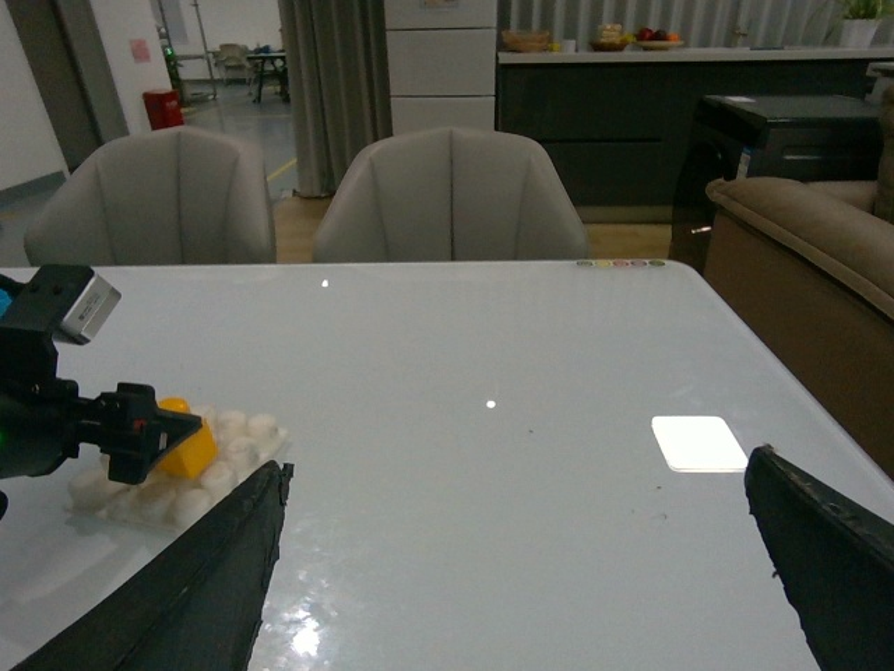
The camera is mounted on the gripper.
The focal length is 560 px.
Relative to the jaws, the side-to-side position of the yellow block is 8.1 in to the left.
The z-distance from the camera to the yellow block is 16.7 in.
